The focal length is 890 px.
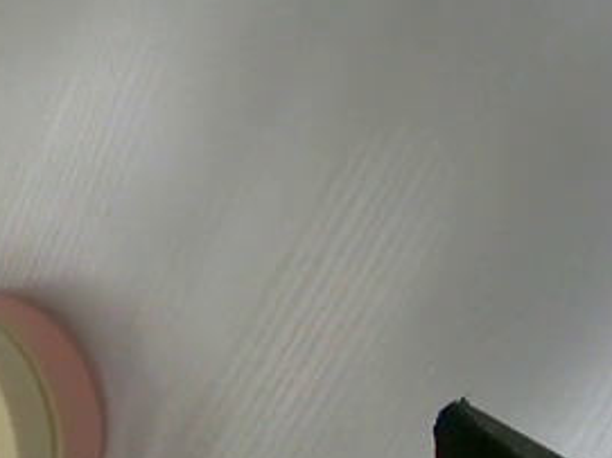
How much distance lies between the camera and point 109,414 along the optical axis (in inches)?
14.18

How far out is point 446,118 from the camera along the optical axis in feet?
1.055

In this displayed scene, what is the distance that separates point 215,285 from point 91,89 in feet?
0.316

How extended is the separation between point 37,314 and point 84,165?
65mm

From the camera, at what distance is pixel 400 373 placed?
0.327 m

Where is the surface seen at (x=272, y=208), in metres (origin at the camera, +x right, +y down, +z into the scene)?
(-0.014, -0.007, 0.339)

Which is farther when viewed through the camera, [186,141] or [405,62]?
[186,141]

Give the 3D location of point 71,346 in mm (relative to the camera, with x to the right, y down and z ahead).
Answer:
(-98, 49, 357)

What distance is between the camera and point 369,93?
32.9 centimetres

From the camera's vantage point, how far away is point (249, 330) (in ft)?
1.125

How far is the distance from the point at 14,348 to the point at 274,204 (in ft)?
0.368

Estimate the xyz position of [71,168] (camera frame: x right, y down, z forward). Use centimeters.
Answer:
(-9.8, -2.5, 36.3)

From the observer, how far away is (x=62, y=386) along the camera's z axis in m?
0.333

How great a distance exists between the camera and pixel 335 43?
1.090 feet

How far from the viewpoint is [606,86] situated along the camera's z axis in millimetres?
307

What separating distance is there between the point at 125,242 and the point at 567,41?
0.179 meters

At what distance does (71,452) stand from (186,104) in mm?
143

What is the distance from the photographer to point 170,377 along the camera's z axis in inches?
13.87

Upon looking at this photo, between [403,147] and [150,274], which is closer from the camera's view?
[403,147]

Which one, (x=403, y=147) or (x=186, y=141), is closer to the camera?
(x=403, y=147)

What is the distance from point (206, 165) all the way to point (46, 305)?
94 mm
